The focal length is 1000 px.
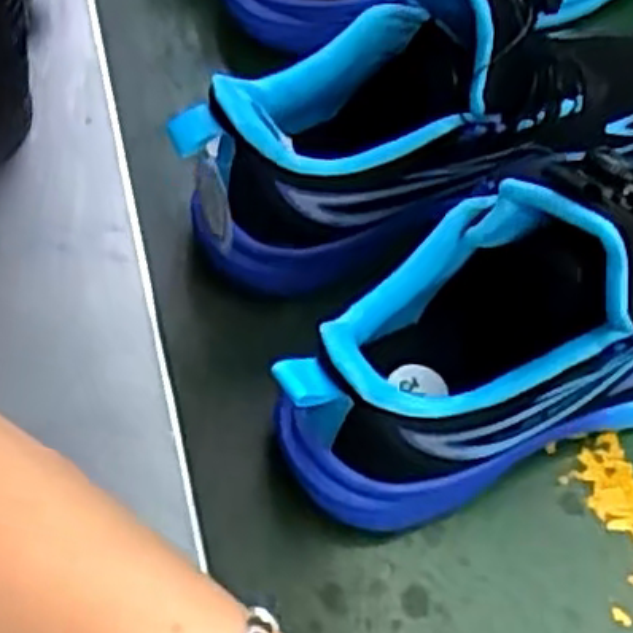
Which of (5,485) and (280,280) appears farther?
(280,280)

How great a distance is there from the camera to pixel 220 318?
47.3 cm

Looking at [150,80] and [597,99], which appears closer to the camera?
[597,99]

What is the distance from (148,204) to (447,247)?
17.3 centimetres

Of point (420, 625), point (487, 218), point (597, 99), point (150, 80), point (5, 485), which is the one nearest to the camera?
point (5, 485)

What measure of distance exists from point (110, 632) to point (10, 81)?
0.294 metres

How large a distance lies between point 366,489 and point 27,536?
18.1cm

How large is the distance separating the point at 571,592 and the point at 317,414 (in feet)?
0.424

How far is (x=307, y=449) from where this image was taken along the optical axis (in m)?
0.404

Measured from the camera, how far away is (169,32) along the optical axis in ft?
1.876

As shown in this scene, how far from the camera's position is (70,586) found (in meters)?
0.251

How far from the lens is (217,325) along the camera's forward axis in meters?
0.473

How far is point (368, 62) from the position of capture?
453mm

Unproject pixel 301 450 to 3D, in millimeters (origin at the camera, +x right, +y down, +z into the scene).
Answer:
(-7, 53, 406)

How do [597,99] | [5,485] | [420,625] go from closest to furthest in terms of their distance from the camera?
[5,485], [420,625], [597,99]

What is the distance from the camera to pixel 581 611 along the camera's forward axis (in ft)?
1.409

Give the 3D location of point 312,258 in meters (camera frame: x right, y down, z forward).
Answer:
(-0.002, -0.027, 0.457)

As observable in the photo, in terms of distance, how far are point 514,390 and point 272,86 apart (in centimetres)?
16.5

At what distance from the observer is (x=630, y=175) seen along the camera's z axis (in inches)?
13.75

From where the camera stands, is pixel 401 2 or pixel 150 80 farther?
pixel 150 80

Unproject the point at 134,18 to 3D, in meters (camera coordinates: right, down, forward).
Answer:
(-0.110, -0.181, 0.586)

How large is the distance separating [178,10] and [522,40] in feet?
0.875

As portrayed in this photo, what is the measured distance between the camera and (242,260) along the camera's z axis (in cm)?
45.8
